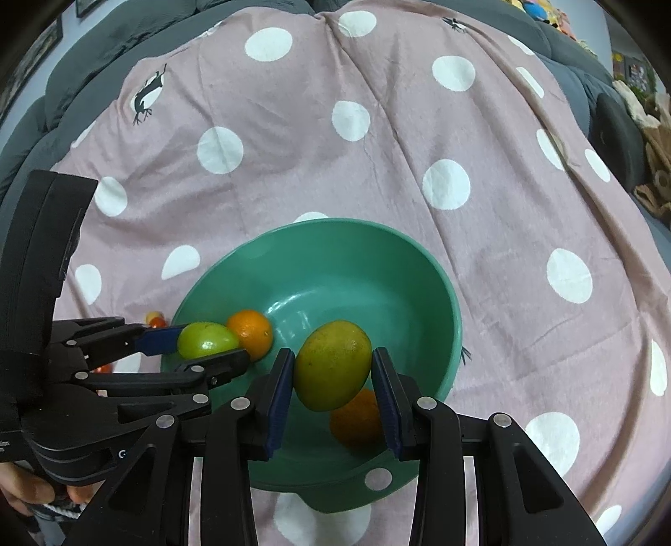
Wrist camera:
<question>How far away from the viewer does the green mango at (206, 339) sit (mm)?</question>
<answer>149 millimetres</answer>
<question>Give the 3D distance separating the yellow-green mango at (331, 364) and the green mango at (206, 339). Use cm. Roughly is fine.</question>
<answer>9 centimetres</answer>
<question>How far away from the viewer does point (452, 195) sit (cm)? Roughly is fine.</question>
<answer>29 centimetres</answer>
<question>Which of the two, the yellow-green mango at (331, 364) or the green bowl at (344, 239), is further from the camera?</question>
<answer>The green bowl</answer>
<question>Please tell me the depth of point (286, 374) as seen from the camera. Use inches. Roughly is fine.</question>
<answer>4 inches</answer>
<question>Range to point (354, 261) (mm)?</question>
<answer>234 millimetres</answer>
